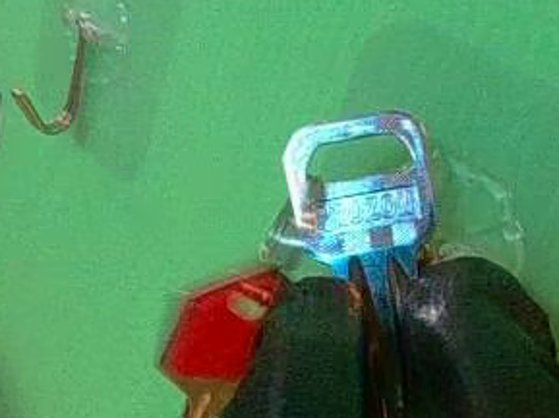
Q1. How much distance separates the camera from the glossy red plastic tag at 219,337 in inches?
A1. 4.5

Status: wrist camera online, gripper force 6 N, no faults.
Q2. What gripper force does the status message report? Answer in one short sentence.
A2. The reported gripper force is 6 N.

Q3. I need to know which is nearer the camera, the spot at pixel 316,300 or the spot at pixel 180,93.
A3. spot at pixel 316,300

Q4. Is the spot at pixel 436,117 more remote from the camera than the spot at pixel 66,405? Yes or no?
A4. No

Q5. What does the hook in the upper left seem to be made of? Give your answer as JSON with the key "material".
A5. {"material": "metal"}

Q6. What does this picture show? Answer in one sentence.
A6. Two dark gripper fingers hold a shiny key in front of a green surface, with a red key-like piece beside it and a hook at the upper left.

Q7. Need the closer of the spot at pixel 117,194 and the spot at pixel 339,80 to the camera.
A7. spot at pixel 339,80

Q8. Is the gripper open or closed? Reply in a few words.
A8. Closed on an object

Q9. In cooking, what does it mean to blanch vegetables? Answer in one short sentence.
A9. It means boiling them briefly and then cooling them quickly in ice water.

